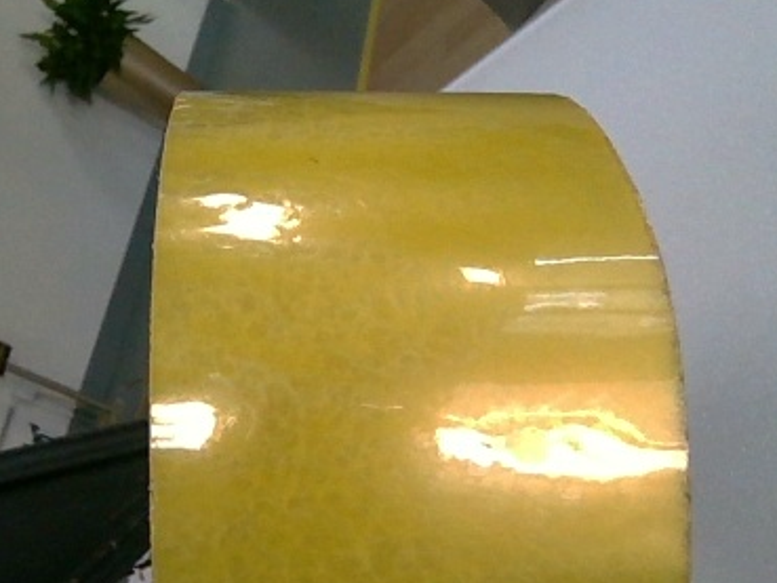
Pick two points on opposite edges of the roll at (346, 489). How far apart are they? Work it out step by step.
Actual size ~ 4.7 cm
Endpoints: (153, 493), (685, 483)
Size in the image = sqrt((685 - 153)**2 + (493 - 483)**2) = 532 px
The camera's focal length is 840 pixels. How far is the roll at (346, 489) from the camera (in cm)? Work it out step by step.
Distance = focal length * actual size / size in the image = 840 * 4.7 / 532 = 7.4 cm
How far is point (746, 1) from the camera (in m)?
0.480
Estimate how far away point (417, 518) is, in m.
0.073
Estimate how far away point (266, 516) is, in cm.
7.2
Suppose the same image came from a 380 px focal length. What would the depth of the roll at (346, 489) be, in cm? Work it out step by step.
Distance = focal length * actual size / size in the image = 380 * 4.7 / 532 = 3.4 cm
